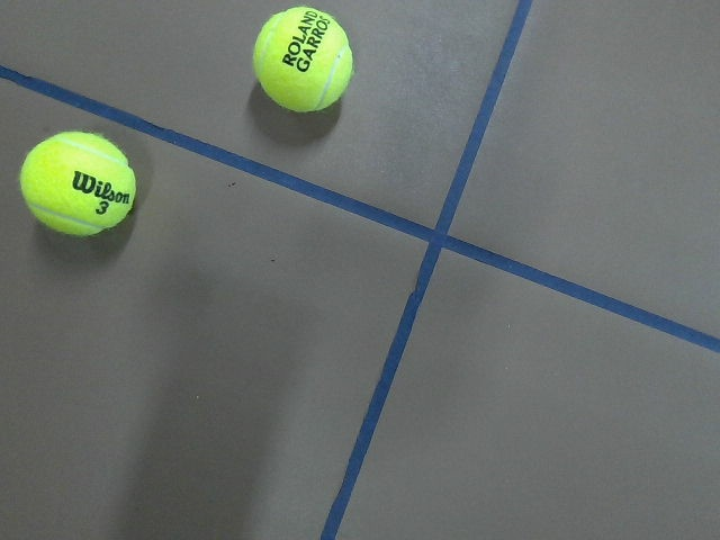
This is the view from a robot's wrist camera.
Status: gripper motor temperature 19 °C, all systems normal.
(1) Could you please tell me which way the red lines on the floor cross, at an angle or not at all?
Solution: The lines are blue; they cross at an angle.
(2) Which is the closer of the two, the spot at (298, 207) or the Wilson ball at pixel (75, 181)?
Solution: The Wilson ball at pixel (75, 181).
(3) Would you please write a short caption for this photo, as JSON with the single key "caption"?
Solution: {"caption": "Two bright yellow balls on a grey surface with crossing blue lines"}
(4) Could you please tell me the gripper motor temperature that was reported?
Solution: 19 °C
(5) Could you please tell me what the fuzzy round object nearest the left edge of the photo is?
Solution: It is a tennis ball.
